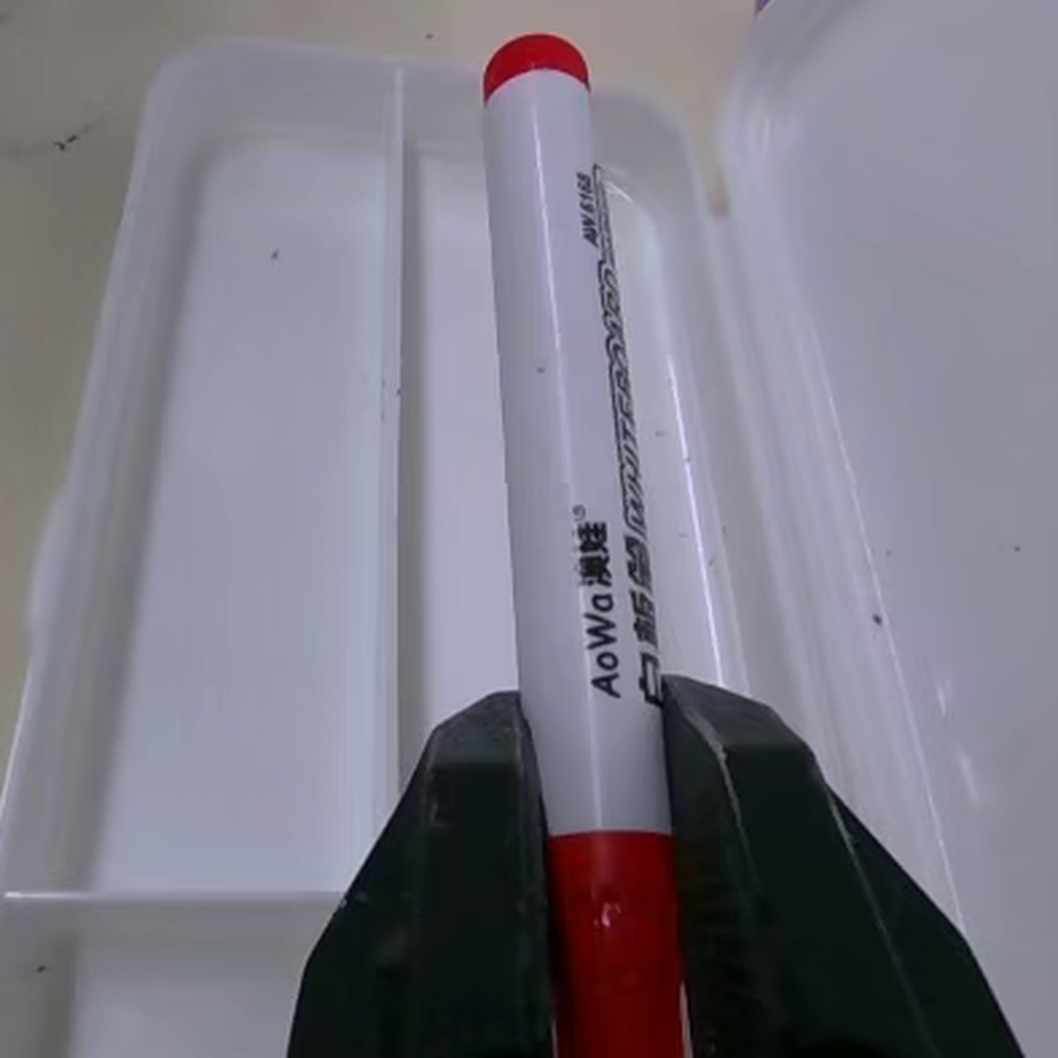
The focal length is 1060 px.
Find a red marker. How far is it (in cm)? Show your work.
Pixel: (570, 452)
Edges: (516, 651), (655, 641)
Span in pixels = √((655 - 516)² + (651 - 641)²) = 139 px
Real span ≈ 1.3 cm
Depth = focal length × real span / span in pixels = 1060 × 1.3 / 139 = 9.9 cm
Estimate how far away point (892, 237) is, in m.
0.142
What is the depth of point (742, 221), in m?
0.172
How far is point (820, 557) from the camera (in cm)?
15.1
